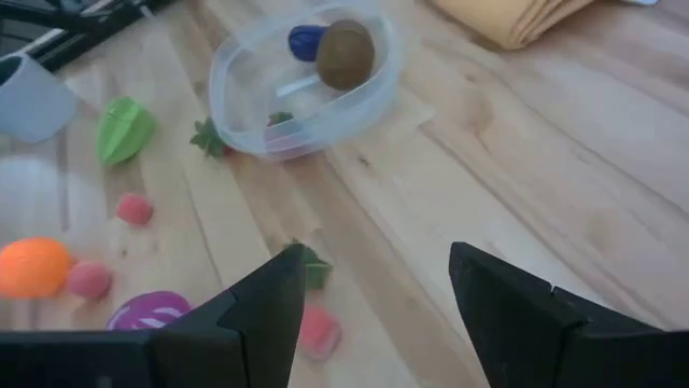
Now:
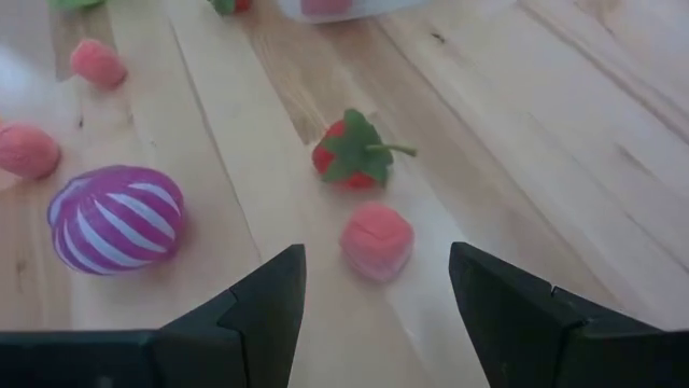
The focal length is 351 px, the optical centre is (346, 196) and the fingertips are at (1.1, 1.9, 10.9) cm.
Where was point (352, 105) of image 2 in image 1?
[303, 224]
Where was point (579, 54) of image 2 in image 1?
[463, 168]
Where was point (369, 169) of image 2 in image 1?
[309, 281]
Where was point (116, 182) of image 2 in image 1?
[147, 308]
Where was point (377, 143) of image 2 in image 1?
[311, 261]
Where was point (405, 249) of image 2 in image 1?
[328, 339]
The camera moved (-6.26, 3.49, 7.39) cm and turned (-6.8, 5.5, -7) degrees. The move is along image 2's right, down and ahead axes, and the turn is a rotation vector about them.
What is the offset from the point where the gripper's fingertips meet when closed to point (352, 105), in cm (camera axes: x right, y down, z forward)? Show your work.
In image 1: (303, 224)
Lens distortion: small
Without the rotation = (303, 224) rotated by (6.8, -5.5, 7) degrees = (268, 175)
Disparity in x = 268 - 352 = -84 px
Pixels from centre = 268 - 346 = -78 px
Depth = (focal length * move right - pixels from centre * move ahead) / disparity = (351 * (-6.26) - (-78) * 7.39) / (-84) = (-2197.26 - (-576.42)) / (-84) = -1620.84 / (-84) = 19.3 cm
Right of the camera = (x - centre x) * depth / focal length = (352 - 346) * 19.3 / 351 = 0.3 cm
Down from the camera = (y - centre y) * depth / focal length = (105 - 196) * 19.3 / 351 = -5.0 cm
From the fingertips = (right, down, depth) - fingertips = (0.3, -5.0, 19.3) - (1.1, 1.9, 10.9) = (-0.8, -6.9, 8.4) cm
Between the fingers? no
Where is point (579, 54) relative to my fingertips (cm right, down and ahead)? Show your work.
In image 1: (463, 168)
Lens distortion: small
Without the rotation = (463, 168) rotated by (6.8, -5.5, 7) degrees = (433, 139)
Disparity in x = 433 - 579 = -146 px
Pixels from centre = 433 - 346 = 87 px
Depth = (focal length * move right - pixels from centre * move ahead) / disparity = (351 * (-6.26) - 87 * 7.39) / (-146) = (-2197.26 - 642.93) / (-146) = -2840.19 / (-146) = 19.5 cm
Right of the camera: about 13.1 cm
Down from the camera: about -8.0 cm
From the fingertips = (right, down, depth) - fingertips = (13.1, -8.0, 19.5) - (1.1, 1.9, 10.9) = (12.0, -9.9, 8.6) cm
Between the fingers? no
